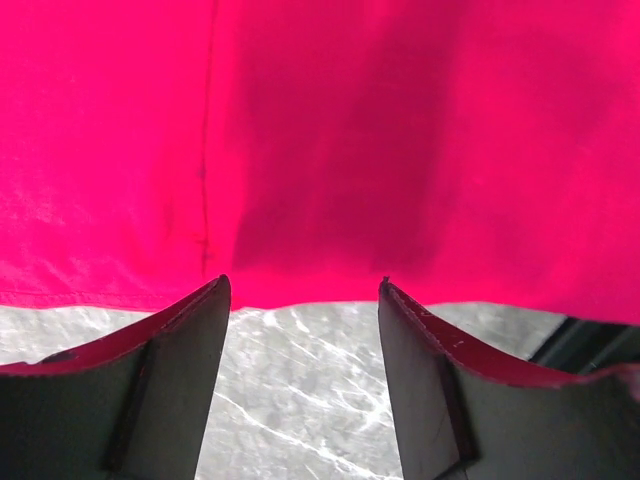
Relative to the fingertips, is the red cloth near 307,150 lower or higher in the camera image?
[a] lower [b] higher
b
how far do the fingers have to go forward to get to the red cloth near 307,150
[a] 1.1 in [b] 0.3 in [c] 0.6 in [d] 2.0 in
a
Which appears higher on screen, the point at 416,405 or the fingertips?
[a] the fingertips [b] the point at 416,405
a
